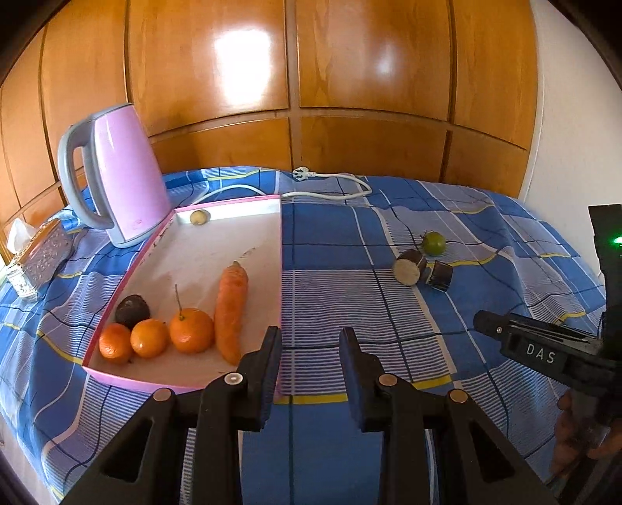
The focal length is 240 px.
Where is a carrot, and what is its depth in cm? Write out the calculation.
Location: (234, 279)
Opposite edges: (214, 311), (243, 314)
Size in pixels = sqrt((243 - 214)^2 + (314 - 311)^2) = 29 px
Physical size: about 2.4 cm
Depth = focal length * physical size / size in pixels = 240 * 2.4 / 29 = 19.9 cm
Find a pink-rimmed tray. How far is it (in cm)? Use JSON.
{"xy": [184, 255], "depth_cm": 29.2}
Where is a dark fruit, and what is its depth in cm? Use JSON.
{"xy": [132, 309], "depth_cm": 18.9}
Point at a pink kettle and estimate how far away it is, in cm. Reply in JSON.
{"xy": [124, 178], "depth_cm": 26.6}
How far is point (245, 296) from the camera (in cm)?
21.5
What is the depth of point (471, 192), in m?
0.480
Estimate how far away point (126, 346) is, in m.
0.156
